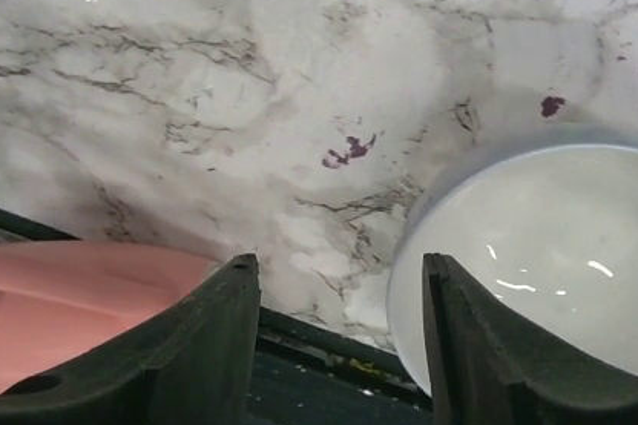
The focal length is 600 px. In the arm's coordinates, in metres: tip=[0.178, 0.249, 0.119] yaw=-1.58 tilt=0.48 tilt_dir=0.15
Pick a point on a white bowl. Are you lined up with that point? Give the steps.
White bowl: at (598, 238)
Spot straight below the gripper: (374, 138)
Gap right in the picture ≈ 0.096 m
Gap up in the picture ≈ -0.045 m
Picture right, in the arm's axes = (cos(yaw), sin(yaw)) = (cos(-1.58), sin(-1.58)) = (-0.009, -1.000)
Picture up, in the arm's axes = (-sin(yaw), cos(yaw)) = (1.000, -0.009)
Move = gap right * picture right + gap up * picture up = 0.096 * (-0.009, -1.000) + (-0.045) * (1.000, -0.009) = (-0.046, -0.096) m
Goal = tip + move = (0.178, 0.249) + (-0.046, -0.096) = (0.132, 0.153) m
Length of the move = sqrt((-0.046)^2 + (-0.096)^2) = 0.106 m
Lined up (within 0.02 m)? 0.106 >= 0.02, so no
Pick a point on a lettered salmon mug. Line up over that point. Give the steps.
Lettered salmon mug: at (5, 312)
Spot straight below the gripper: (374, 138)
Gap right in the picture ≈ -0.133 m
Gap up in the picture ≈ -0.048 m
Picture right, in the arm's axes = (cos(yaw), sin(yaw)) = (cos(-1.58), sin(-1.58)) = (-0.009, -1.000)
Picture up, in the arm's axes = (-sin(yaw), cos(yaw)) = (1.000, -0.009)
Move = gap right * picture right + gap up * picture up = -0.133 * (-0.009, -1.000) + (-0.048) * (1.000, -0.009) = (-0.047, 0.133) m
Goal = tip + move = (0.178, 0.249) + (-0.047, 0.133) = (0.131, 0.382) m
Length of the move = sqrt((-0.047)^2 + 0.133^2) = 0.141 m
Lined up before moving (within 0.02 m)? 0.141 >= 0.02, so no
